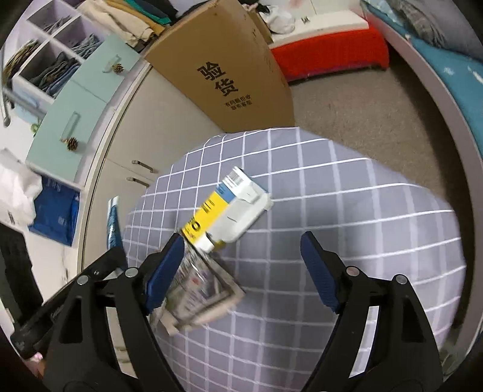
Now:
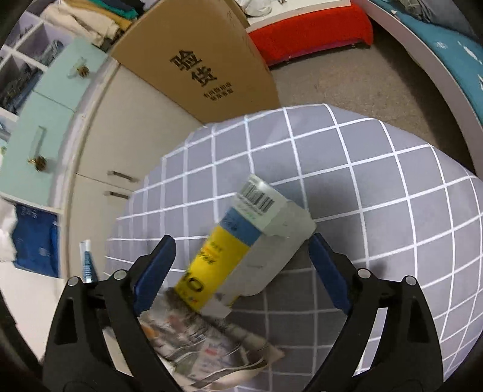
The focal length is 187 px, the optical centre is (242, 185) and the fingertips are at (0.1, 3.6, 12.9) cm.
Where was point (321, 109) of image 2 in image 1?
[292, 132]
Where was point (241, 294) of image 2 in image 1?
[222, 239]
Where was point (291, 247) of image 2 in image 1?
[254, 211]
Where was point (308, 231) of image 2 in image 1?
[264, 202]
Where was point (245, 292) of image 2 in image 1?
[224, 238]
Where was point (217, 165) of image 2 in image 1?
[222, 162]
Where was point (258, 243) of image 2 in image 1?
[233, 203]
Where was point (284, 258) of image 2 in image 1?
[250, 218]
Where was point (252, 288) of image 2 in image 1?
[229, 236]
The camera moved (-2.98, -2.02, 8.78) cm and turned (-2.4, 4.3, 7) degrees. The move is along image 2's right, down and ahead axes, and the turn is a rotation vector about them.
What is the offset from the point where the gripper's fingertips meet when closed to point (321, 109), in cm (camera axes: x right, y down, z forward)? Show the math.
Same point in image 1: (292, 132)
Lens distortion: too large to triangulate
Estimated depth ~ 13.7 cm
Right of the camera ~ 6.6 cm
Down from the camera ~ -6.4 cm
Offset = (right, down, depth) - fingertips = (6.6, -6.4, 13.7) - (0.1, 3.6, 12.9) = (6.5, -10.0, 0.8) cm
Between the fingers? no
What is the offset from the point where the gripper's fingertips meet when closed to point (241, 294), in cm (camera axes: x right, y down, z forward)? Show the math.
Same point in image 1: (222, 239)
Lens distortion: too large to triangulate
Estimated depth ~ 10.9 cm
Right of the camera ~ -0.1 cm
Down from the camera ~ 7.2 cm
Offset = (right, down, depth) - fingertips = (-0.1, 7.2, 10.9) - (0.1, 3.6, 12.9) = (-0.2, 3.6, -2.0) cm
Between the fingers? no
